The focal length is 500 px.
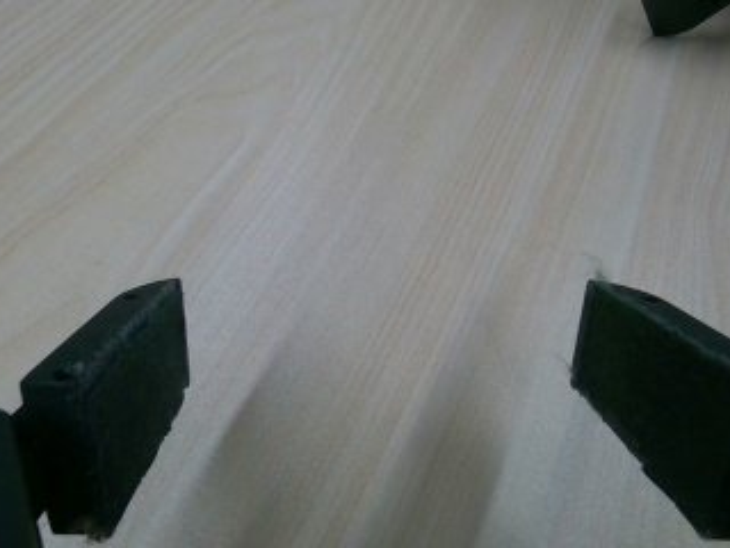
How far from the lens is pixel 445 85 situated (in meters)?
0.179

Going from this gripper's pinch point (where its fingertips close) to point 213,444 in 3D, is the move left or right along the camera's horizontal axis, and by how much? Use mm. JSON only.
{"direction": "left", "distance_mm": 40}

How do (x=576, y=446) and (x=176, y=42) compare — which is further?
(x=176, y=42)

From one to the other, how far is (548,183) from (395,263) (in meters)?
0.059

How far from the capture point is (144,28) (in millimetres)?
183

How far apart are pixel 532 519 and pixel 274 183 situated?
0.114 m

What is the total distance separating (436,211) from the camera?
0.501 ft

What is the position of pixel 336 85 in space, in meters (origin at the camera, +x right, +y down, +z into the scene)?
(-0.010, -0.067, 0.175)

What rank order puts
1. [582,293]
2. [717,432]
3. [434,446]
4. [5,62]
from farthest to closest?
[5,62], [582,293], [434,446], [717,432]

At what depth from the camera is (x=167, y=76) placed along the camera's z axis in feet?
0.565

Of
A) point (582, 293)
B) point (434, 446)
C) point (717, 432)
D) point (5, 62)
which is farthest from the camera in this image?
point (5, 62)

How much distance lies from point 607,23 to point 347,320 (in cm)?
16.7

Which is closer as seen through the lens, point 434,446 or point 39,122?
point 434,446

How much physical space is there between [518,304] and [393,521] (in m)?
0.066

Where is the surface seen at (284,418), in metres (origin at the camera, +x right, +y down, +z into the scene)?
(-0.020, 0.036, 0.120)

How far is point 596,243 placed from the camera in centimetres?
15.2

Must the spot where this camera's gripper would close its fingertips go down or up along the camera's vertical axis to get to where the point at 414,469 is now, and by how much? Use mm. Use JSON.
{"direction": "down", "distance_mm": 39}

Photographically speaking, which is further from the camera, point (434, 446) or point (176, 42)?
point (176, 42)

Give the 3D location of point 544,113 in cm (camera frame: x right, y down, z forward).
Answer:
(6.2, -5.6, 17.6)

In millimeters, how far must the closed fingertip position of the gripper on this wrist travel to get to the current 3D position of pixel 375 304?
23

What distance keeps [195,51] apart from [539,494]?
0.591 ft

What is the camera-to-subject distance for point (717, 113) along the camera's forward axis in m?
0.182

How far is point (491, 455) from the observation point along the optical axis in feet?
0.396

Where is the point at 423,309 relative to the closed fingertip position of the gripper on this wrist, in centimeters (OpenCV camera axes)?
(1.3, 0.2, 2.3)

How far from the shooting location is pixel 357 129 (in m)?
0.166

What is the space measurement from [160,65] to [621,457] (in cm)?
18.9

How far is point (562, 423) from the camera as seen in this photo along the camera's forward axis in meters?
0.126
